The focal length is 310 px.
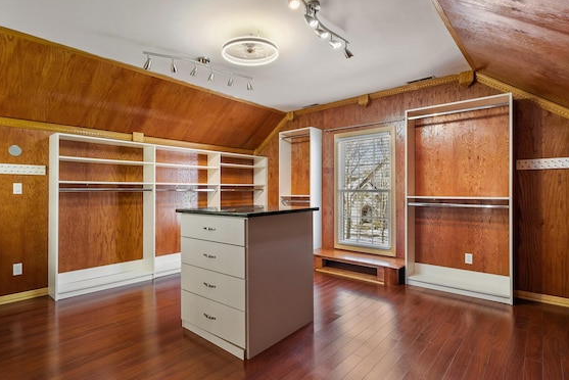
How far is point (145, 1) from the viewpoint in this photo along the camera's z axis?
88.0 inches

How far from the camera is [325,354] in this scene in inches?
91.4

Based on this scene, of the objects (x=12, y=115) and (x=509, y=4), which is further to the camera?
(x=12, y=115)

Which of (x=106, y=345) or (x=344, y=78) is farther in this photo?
(x=344, y=78)

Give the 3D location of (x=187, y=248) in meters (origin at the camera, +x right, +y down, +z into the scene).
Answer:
(-0.82, 0.50, 2.62)

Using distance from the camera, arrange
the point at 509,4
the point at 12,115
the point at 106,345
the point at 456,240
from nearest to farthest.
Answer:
the point at 509,4
the point at 106,345
the point at 12,115
the point at 456,240

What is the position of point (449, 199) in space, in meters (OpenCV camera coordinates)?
(2.10, 0.12, 4.08)

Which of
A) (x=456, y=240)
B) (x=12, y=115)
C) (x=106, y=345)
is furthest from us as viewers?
(x=456, y=240)

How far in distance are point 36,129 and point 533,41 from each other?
15.9 feet

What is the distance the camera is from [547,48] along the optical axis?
2336mm

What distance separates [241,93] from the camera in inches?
179

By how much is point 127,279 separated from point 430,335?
3.51 m

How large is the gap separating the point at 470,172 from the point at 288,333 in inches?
116

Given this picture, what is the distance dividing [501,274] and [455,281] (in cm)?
48

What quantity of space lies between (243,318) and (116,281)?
2.47 meters

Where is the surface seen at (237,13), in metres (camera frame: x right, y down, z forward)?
(-0.37, -1.39, 2.45)

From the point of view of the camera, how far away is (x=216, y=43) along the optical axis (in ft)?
9.68

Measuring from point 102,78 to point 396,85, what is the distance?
12.0ft

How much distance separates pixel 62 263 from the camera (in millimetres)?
3795

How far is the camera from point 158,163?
437 cm

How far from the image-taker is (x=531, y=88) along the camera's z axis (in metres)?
3.38

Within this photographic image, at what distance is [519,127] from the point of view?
3.63m

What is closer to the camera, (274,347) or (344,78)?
(274,347)
